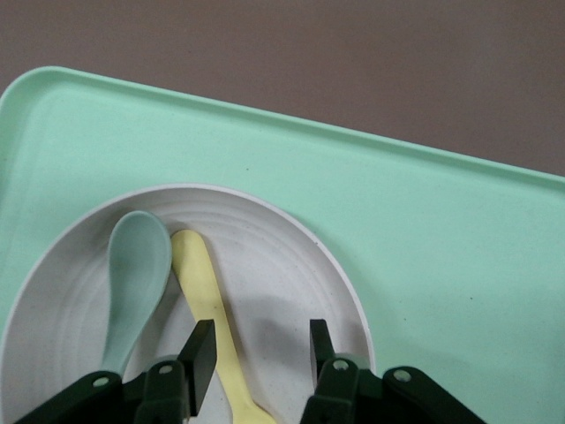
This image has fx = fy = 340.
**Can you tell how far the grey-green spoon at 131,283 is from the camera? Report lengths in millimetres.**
193

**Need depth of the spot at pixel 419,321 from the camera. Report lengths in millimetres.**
194

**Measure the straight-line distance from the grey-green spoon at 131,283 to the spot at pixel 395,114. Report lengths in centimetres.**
18.5

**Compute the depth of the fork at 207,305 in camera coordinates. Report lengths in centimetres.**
19.3

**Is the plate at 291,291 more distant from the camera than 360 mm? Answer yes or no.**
No.

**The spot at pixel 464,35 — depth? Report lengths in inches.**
8.4

